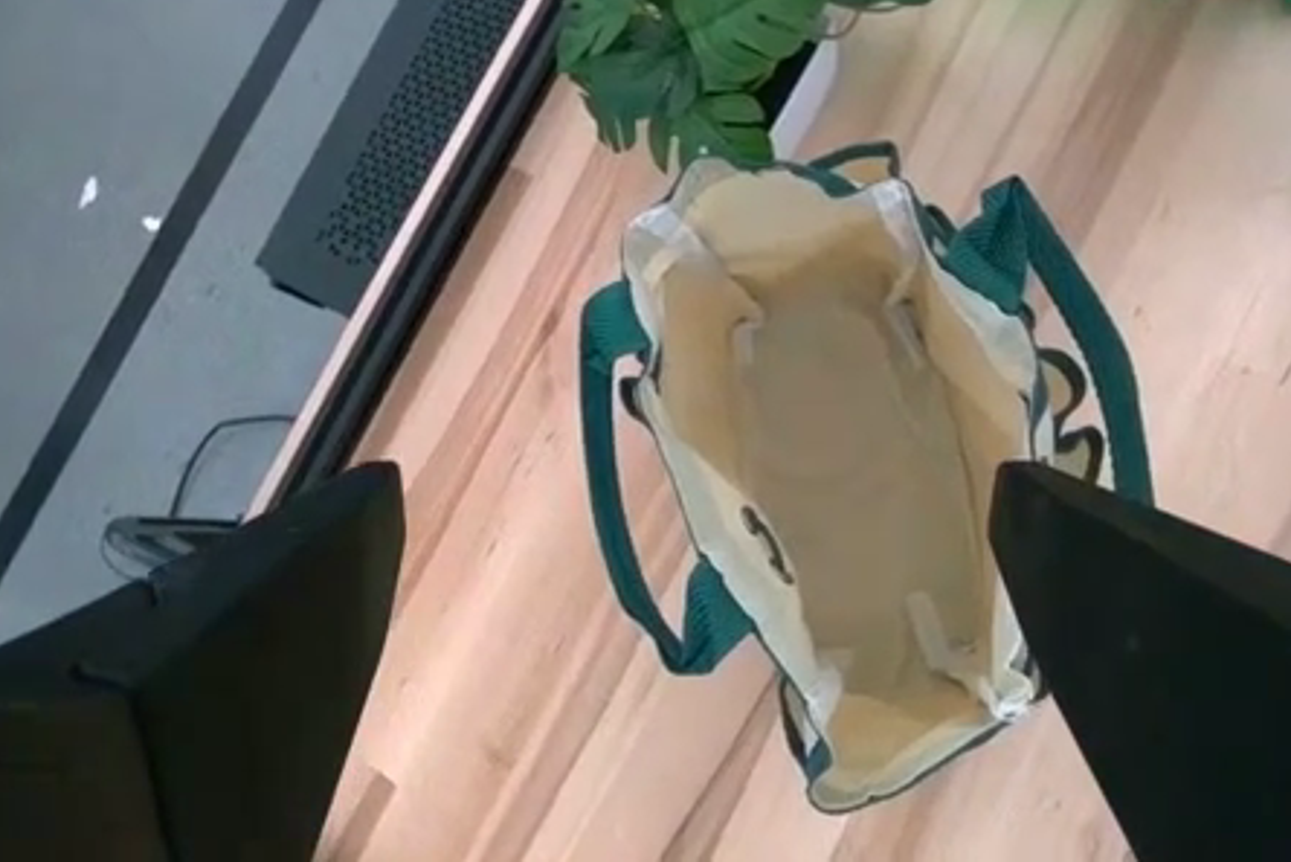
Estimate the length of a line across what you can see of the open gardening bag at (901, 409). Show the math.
Actual span ≈ 18.7 cm
Opposite edges: (617, 600), (1090, 284)
Span in the image = √((1090 − 617)² + (600 − 284)²) = 569 px
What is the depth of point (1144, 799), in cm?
8.2
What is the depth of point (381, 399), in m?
0.497
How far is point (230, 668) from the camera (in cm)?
7.0
